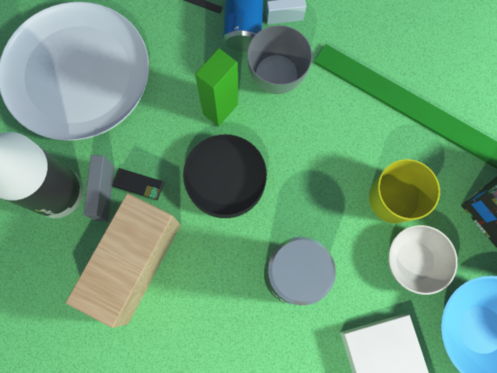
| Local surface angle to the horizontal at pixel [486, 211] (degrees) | 90 |
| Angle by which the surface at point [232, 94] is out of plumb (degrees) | 0 |
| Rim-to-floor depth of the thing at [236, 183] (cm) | 2.0 |
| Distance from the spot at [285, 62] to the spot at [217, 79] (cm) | 17.5 |
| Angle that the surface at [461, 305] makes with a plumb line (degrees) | 50 |
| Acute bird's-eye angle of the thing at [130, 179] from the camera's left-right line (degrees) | 17 |
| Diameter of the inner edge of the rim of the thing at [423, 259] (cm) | 8.2 |
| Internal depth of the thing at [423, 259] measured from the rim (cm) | 2.9 |
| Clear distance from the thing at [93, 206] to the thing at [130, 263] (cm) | 2.7 |
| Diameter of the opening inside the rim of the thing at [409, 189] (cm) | 7.2 |
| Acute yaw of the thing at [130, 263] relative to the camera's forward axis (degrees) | 22 |
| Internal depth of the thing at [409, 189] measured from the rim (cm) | 5.8 |
